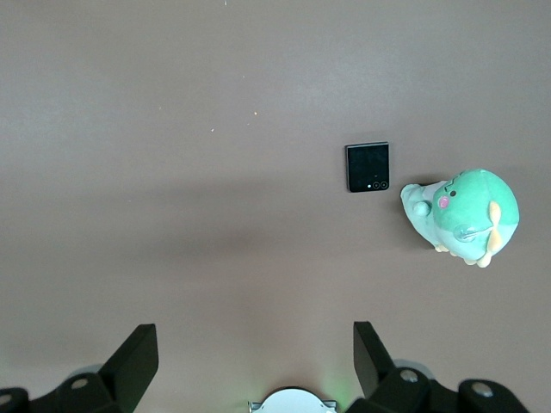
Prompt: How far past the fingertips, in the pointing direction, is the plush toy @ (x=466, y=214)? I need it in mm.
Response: 266 millimeters

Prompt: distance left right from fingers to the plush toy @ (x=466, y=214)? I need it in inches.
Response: Right: 10.1 inches

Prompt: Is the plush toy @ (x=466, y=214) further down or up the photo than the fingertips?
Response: Up

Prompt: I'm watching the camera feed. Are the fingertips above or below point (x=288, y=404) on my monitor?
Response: Above

